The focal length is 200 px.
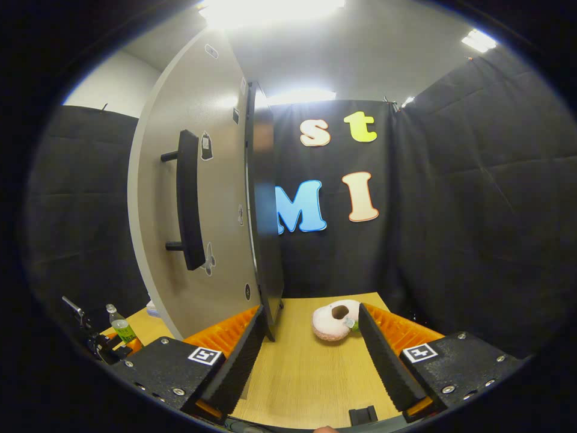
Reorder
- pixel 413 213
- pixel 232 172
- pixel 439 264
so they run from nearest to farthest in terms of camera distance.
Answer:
pixel 232 172 → pixel 439 264 → pixel 413 213

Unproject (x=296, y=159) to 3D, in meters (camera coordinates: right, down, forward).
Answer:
(0.037, -0.365, 1.053)

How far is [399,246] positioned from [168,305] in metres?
1.056

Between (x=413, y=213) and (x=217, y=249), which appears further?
(x=413, y=213)

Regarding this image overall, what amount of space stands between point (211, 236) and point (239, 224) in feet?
0.438

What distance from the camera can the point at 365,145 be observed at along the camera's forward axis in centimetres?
101.4

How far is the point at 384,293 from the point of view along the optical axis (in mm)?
920

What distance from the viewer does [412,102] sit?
81.3cm

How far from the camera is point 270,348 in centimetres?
45.6

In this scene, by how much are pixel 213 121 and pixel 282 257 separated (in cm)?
86.9

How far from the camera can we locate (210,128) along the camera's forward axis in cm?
26.6

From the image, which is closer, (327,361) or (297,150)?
(327,361)

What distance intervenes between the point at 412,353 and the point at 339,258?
0.967m

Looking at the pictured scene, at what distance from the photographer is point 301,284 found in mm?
1009

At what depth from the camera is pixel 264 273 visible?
1.575ft

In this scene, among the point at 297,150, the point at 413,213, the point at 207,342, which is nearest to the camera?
the point at 207,342

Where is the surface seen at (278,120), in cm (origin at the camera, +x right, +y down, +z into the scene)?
(-8.1, -70.1, 110.9)

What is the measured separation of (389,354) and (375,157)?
3.736ft

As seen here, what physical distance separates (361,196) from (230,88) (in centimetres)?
87.0

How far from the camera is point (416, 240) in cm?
80.6

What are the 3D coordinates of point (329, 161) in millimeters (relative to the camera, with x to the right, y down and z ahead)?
(222, -353, 1029)

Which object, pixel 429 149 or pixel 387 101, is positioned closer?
pixel 429 149

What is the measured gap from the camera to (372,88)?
78.29 inches
